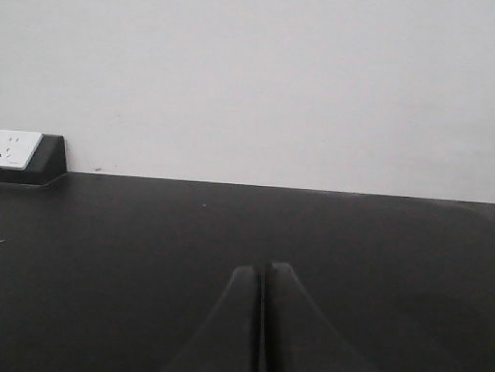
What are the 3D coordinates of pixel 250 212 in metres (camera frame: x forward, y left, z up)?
(0.748, -0.005, -0.042)

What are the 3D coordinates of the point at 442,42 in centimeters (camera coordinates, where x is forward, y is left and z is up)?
(78.3, -32.0, 23.5)

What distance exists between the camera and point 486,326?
488 mm

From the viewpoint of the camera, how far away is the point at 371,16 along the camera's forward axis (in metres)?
0.78

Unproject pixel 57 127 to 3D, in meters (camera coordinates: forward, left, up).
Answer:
(0.888, 0.347, 0.107)

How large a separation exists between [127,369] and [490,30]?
2.413 ft

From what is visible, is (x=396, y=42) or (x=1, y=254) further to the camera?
(x=396, y=42)

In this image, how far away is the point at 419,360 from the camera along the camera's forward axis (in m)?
0.43

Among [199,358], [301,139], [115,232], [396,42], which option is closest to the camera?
[199,358]

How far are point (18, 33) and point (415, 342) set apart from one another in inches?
30.98

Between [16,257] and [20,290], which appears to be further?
[16,257]

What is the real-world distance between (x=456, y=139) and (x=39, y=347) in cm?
71.6

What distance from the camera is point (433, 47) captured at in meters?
0.79

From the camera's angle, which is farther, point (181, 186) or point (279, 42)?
point (181, 186)

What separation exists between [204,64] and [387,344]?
55.6 cm

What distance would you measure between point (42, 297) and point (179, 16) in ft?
1.66

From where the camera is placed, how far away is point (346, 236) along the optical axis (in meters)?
0.69

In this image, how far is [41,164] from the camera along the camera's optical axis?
83.1 centimetres

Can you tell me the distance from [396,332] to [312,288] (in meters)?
0.10

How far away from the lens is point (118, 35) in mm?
822

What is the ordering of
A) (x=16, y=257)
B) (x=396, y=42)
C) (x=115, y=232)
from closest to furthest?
1. (x=16, y=257)
2. (x=115, y=232)
3. (x=396, y=42)

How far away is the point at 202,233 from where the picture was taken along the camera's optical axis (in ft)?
2.19

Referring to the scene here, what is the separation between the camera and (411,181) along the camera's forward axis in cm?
86.2
